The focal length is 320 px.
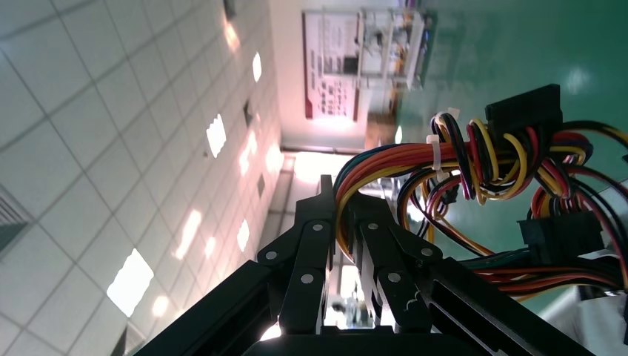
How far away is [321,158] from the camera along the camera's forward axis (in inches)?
286.14

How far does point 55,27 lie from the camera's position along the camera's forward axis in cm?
223.5

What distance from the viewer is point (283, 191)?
7354 millimetres
